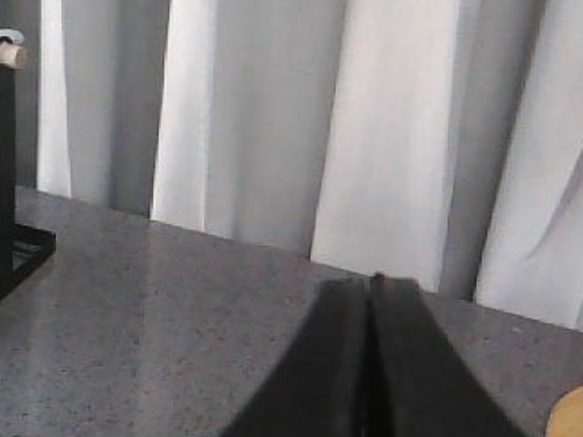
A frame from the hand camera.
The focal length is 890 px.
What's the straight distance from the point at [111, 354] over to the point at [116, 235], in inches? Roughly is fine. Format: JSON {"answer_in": 6}
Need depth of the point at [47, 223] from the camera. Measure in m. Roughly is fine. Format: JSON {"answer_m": 0.71}
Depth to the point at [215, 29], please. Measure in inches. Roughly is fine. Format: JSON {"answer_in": 25}
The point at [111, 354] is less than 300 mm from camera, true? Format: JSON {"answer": false}
